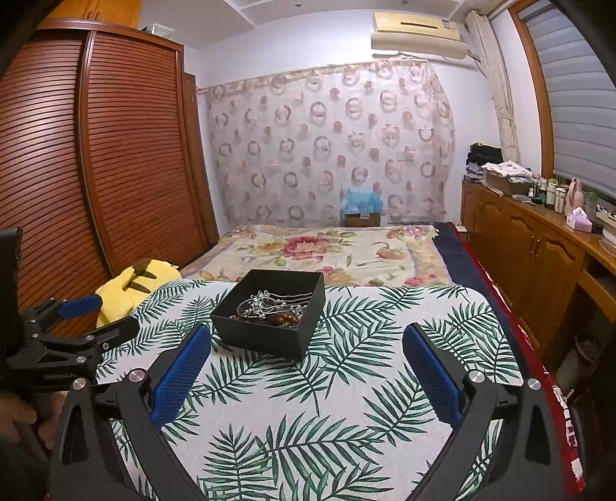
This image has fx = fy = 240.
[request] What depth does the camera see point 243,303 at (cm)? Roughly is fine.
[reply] 36 cm
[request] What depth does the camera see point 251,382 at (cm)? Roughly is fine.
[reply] 26 cm
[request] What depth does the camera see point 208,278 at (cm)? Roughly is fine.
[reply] 101 cm
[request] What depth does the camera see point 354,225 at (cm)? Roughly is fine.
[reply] 194 cm
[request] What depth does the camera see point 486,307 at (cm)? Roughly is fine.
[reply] 30 cm
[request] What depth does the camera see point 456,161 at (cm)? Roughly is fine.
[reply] 172 cm
